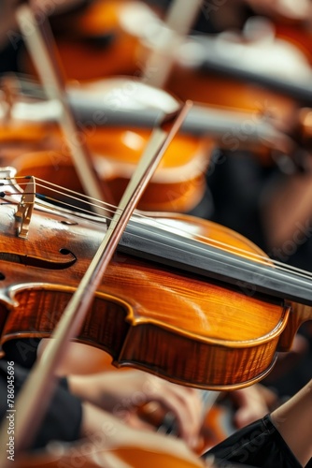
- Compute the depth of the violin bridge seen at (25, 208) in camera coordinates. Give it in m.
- Approximately 0.593 m
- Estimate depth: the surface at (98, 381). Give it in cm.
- Approximately 75.3 cm
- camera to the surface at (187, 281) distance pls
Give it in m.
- Approximately 0.608 m
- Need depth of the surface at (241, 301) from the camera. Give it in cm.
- Approximately 60.6 cm
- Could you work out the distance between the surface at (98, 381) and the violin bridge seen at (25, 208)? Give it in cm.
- Approximately 20.8 cm
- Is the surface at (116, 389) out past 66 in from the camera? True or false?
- False
